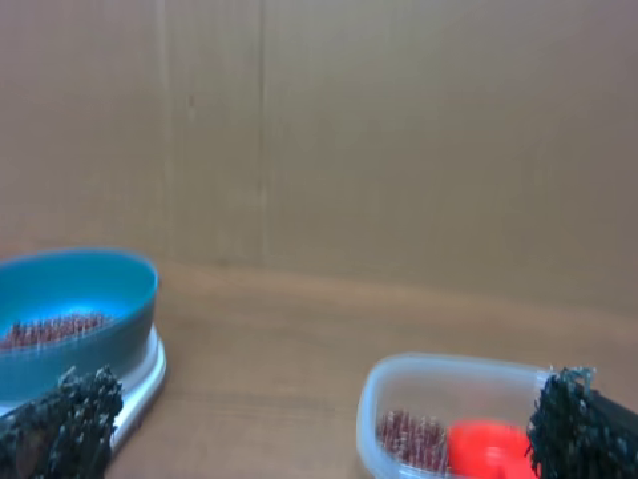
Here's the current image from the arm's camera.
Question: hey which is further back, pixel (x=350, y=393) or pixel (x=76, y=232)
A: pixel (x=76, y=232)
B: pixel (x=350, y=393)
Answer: A: pixel (x=76, y=232)

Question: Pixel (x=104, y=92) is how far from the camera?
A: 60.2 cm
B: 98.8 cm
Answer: A: 60.2 cm

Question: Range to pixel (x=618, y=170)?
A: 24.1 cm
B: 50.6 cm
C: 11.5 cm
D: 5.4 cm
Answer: B: 50.6 cm

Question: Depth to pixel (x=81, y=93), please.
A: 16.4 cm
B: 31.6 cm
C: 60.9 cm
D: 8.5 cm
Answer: C: 60.9 cm

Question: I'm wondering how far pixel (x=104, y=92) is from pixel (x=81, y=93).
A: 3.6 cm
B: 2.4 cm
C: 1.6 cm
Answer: A: 3.6 cm

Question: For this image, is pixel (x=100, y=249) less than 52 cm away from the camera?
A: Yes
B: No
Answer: B: No

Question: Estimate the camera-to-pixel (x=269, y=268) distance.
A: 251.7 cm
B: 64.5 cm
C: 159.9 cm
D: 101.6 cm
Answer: B: 64.5 cm

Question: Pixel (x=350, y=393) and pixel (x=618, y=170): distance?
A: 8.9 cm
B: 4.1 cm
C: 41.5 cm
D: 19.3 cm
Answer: C: 41.5 cm

